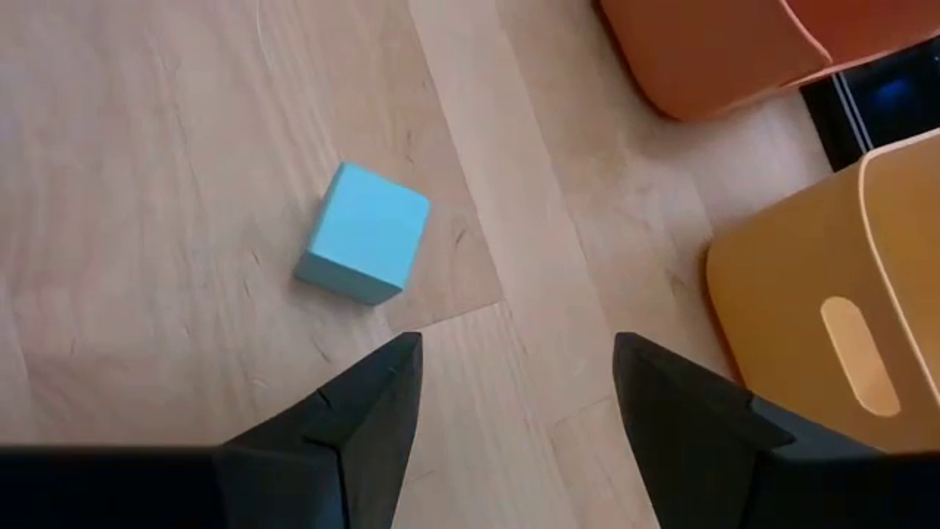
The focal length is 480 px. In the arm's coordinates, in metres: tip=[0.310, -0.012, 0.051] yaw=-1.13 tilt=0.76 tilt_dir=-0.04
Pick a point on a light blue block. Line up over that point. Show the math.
Light blue block: at (357, 259)
Going straight down, the gripper lands at: (428, 370)
Offset right in the image: about -0.032 m
Offset up in the image: about 0.027 m
Image right, in the arm's axes = (cos(yaw), sin(yaw)) = (cos(-1.13), sin(-1.13)) = (0.427, -0.904)
Image up, in the arm's axes = (-sin(yaw), cos(yaw)) = (0.904, 0.427)
Move = offset right * image right + offset up * image up = -0.032 * (0.427, -0.904) + 0.027 * (0.904, 0.427) = (0.011, 0.040) m
Target = tip + move = (0.310, -0.012) + (0.011, 0.040) = (0.321, 0.028) m
Length of the move = sqrt(0.011^2 + 0.040^2) = 0.041 m
Lined up before moving (within 0.02 m)? 0.041 >= 0.02, so no
